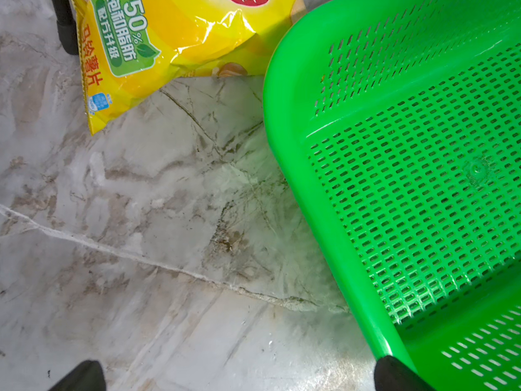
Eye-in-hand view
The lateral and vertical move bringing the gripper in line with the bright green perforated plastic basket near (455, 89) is 0.204 metres to the right and 0.066 metres up.
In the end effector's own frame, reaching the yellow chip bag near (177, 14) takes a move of 0.040 metres to the left, 0.114 metres up and 0.158 metres forward.
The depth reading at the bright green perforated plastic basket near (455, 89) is 0.263 metres.
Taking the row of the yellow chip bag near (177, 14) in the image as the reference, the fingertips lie below it.
